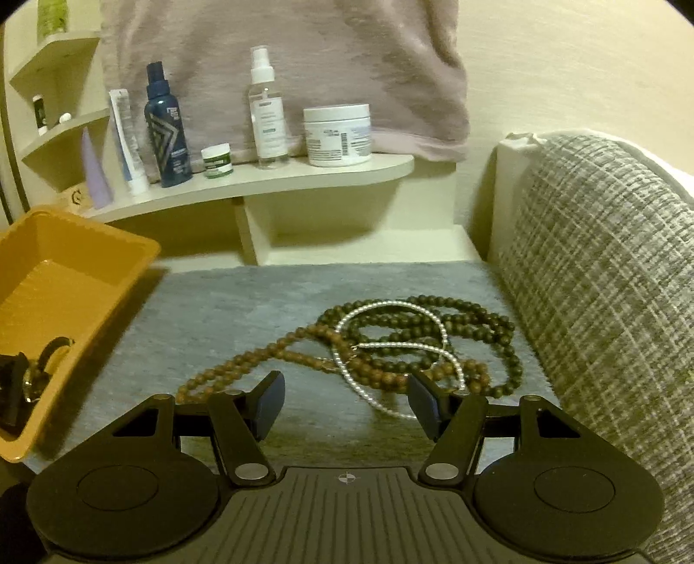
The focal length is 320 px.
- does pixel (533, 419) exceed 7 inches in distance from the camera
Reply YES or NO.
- NO
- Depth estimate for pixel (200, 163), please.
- That's 12.9 inches.
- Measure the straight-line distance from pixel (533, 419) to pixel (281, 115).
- About 12.2 inches.
